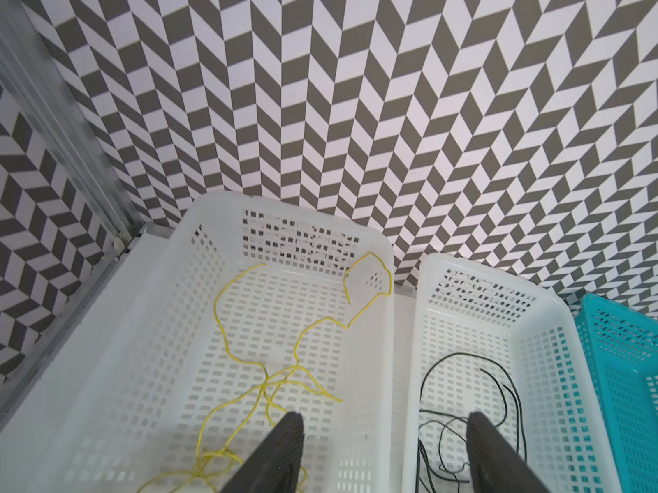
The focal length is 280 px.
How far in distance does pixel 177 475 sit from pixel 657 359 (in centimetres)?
81.1

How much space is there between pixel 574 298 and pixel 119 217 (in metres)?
0.763

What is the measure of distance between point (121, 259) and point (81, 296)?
0.216ft

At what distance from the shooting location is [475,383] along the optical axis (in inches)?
15.67

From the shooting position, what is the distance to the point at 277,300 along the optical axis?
0.442 meters

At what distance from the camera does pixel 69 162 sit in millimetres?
401

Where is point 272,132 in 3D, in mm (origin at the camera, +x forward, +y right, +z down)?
(376, -65, -133)

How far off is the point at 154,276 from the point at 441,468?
1.312 feet

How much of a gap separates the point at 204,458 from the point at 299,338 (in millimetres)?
159

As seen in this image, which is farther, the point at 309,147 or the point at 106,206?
the point at 106,206

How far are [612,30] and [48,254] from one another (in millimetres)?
626

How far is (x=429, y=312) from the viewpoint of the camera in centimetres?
45.8

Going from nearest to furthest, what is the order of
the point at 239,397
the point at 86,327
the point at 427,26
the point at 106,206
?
1. the point at 427,26
2. the point at 239,397
3. the point at 86,327
4. the point at 106,206

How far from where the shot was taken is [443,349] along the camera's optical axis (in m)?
0.421

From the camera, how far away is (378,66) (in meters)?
0.292

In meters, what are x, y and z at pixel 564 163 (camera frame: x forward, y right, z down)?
(0.296, 0.284, -0.096)

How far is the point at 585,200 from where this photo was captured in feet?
1.040

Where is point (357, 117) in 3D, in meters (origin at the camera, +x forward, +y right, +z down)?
(0.335, 0.038, -0.141)

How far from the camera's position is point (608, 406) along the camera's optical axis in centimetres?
32.5

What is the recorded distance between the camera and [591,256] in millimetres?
369

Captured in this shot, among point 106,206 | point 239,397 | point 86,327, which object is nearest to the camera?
point 239,397

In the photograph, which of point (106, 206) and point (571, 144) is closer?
point (571, 144)

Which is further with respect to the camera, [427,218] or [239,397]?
[427,218]
